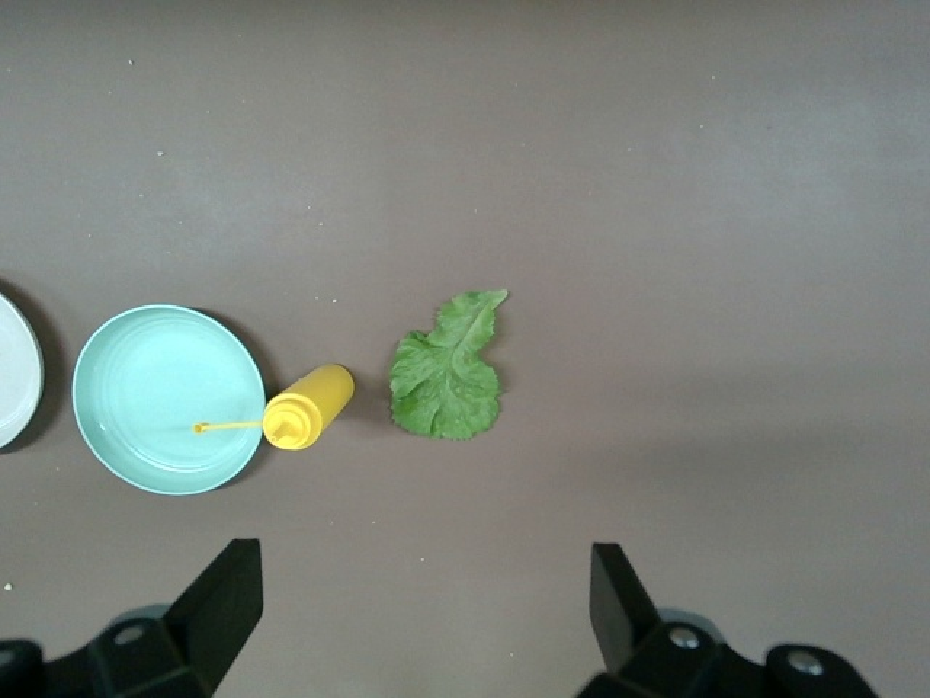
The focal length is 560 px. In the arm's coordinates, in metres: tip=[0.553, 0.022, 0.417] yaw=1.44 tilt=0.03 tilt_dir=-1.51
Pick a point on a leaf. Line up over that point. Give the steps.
Leaf: pixel (443, 388)
Where the gripper would land: (465, 362)
Error right in the image ≈ -0.023 m
Error up in the image ≈ -0.029 m
Image right, in the arm's axes = (cos(yaw), sin(yaw)) = (cos(1.44), sin(1.44)) = (0.130, 0.991)
Image up, in the arm's axes = (-sin(yaw), cos(yaw)) = (-0.991, 0.130)
Move = error right * image right + error up * image up = -0.023 * (0.130, 0.991) + (-0.029) * (-0.991, 0.130) = (0.026, -0.027) m
Target = tip + move = (0.553, 0.022) + (0.026, -0.027) = (0.579, -0.005) m
Length of the move = sqrt(0.026^2 + (-0.027)^2) = 0.037 m
Already lined up (within 0.02 m)? 0.037 >= 0.02, so no
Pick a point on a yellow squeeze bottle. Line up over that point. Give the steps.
Yellow squeeze bottle: pixel (298, 413)
Where the gripper would land: (465, 362)
Error right in the image ≈ -0.128 m
Error up in the image ≈ -0.022 m
Image right, in the arm's axes = (cos(yaw), sin(yaw)) = (cos(1.44), sin(1.44)) = (0.130, 0.991)
Image up, in the arm's axes = (-sin(yaw), cos(yaw)) = (-0.991, 0.130)
Move = error right * image right + error up * image up = -0.128 * (0.130, 0.991) + (-0.022) * (-0.991, 0.130) = (0.005, -0.130) m
Target = tip + move = (0.553, 0.022) + (0.005, -0.130) = (0.558, -0.108) m
Length of the move = sqrt(0.005^2 + (-0.130)^2) = 0.130 m
Already lined up (within 0.02 m)? 0.130 >= 0.02, so no
